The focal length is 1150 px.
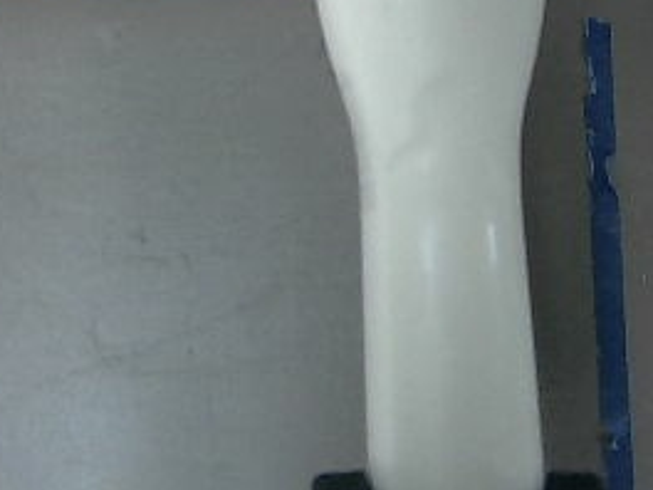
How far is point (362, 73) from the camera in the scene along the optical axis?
0.531 ft

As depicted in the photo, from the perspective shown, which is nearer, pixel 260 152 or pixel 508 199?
pixel 508 199

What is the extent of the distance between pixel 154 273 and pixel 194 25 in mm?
81

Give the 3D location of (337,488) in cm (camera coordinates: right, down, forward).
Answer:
(0.2, 3.3, 15.8)

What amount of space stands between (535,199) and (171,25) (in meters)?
0.132

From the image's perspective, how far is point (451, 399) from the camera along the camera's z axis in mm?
155

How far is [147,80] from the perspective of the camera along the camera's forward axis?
37.1 centimetres

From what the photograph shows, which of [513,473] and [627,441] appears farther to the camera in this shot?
[627,441]

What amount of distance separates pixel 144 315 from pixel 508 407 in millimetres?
238

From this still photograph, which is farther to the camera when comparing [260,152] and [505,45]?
[260,152]

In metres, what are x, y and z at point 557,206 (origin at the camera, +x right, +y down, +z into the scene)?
(0.076, -0.013, 0.377)

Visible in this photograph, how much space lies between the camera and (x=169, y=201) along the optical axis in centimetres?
37.5

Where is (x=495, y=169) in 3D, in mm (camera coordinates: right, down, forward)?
(24, -10, 159)

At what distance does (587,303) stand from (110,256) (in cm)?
15.7

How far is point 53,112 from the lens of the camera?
0.372 metres

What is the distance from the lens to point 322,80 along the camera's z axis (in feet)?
1.222

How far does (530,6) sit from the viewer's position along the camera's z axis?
16.3 centimetres

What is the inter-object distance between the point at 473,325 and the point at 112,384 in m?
0.243

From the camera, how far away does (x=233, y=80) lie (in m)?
0.372

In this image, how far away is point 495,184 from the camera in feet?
0.519

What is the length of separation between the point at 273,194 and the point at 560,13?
0.112 meters
